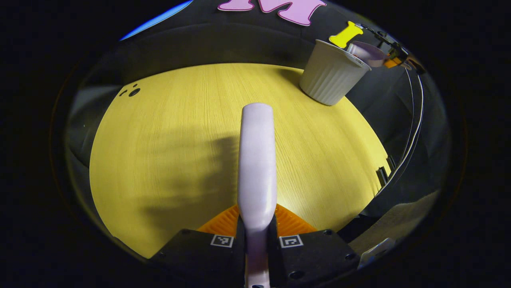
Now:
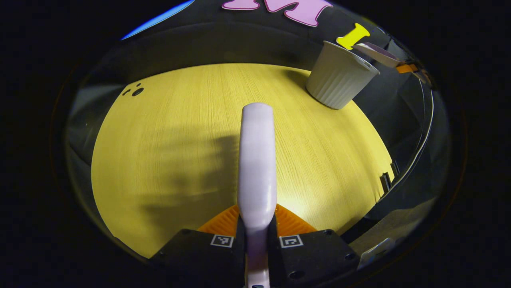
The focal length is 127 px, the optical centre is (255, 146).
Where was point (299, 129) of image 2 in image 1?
[293, 125]
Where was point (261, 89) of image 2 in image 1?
[255, 88]
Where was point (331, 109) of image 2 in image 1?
[325, 105]
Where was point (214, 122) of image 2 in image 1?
[210, 120]
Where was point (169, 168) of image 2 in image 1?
[167, 165]
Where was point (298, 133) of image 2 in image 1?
[292, 129]
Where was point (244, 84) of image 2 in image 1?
[238, 83]
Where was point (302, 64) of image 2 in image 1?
[295, 62]
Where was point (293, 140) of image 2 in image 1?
[288, 136]
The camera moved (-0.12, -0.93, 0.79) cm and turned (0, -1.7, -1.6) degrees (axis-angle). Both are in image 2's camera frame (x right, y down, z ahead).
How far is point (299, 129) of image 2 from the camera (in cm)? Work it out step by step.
Match in image 1: (293, 125)
Lens distortion: small
Corrected for the turn = (293, 125) rotated by (0, 1.7, 1.6) degrees = (298, 126)
Shift in y = 126 − 129 = -3 px, too small to triangulate
Depth by eye ≈ 30.9 cm
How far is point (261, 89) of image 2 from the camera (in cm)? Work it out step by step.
Match in image 1: (255, 88)
Lens distortion: too large to triangulate
Depth by eye ≈ 35.7 cm
